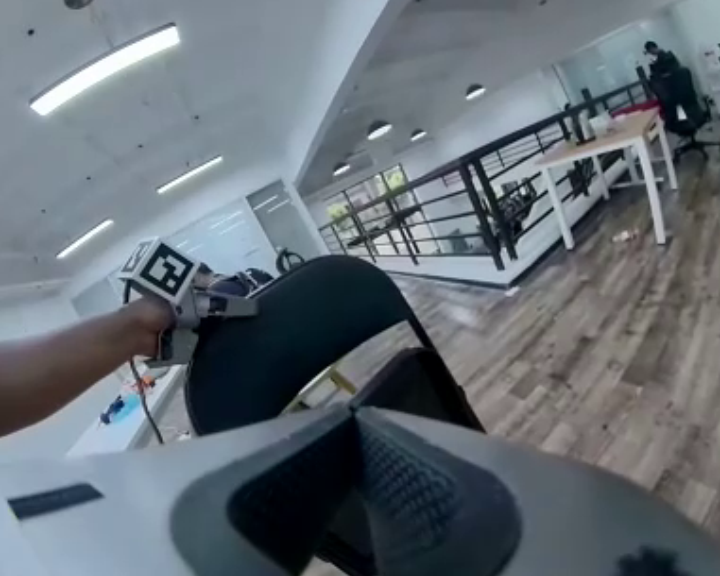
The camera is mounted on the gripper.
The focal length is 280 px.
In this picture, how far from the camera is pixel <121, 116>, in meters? Pixel <121, 116> sits about 2.78 m away.
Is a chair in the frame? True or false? True
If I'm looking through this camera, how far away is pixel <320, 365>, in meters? It's roughly 0.49 m from the lens.
